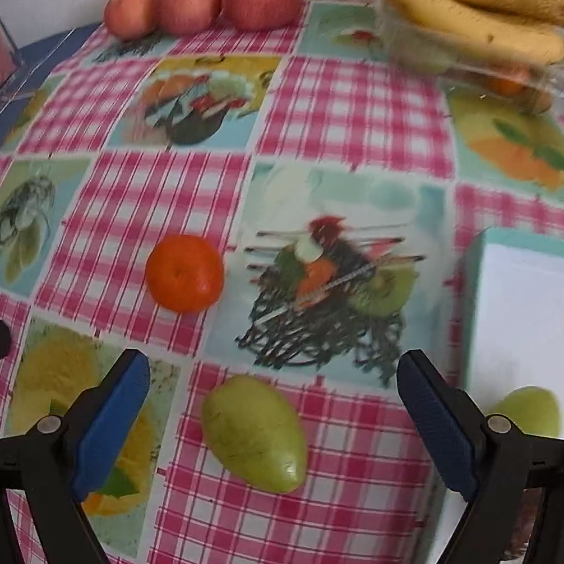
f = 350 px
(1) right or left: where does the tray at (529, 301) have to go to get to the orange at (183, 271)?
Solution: Left.
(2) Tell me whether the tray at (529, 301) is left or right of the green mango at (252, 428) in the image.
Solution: Right.
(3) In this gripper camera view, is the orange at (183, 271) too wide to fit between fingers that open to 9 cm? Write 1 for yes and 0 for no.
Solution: 0
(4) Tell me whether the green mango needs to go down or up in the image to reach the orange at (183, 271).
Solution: Up.
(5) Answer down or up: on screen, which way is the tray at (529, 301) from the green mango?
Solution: Up.
